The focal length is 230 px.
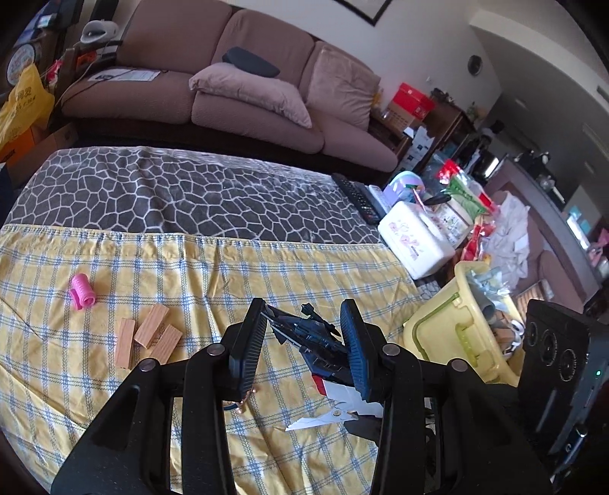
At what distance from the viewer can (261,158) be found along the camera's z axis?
3.197 feet

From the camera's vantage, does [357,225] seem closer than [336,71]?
Yes

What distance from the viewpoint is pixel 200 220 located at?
31.9 cm

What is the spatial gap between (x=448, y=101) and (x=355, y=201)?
91.28 inches

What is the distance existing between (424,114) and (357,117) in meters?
0.915

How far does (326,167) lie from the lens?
1163 millimetres

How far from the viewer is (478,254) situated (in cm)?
52.7

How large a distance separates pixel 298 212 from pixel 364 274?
0.169 m

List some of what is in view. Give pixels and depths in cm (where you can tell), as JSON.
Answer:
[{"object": "yellow basket", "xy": [457, 335], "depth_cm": 21.0}, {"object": "yellow checked cloth", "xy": [267, 267], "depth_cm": 31.8}, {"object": "sofa", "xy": [228, 95], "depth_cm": 73.5}, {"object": "white box", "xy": [415, 238], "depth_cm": 46.0}, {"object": "grey patterned cloth", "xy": [190, 190], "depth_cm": 34.9}, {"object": "pink roll", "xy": [82, 291]}]

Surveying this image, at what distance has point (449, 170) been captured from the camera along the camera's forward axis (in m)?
0.666

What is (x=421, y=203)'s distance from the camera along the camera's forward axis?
0.562 m

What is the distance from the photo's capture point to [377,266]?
1.447ft

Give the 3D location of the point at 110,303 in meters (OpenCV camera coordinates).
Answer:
(-0.201, 0.061, 0.180)

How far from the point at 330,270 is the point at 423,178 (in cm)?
62.2

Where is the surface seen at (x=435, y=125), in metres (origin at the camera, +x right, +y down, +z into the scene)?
(1.371, -1.238, 1.922)

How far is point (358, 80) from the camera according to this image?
1.324 metres

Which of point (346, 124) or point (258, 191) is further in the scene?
point (346, 124)
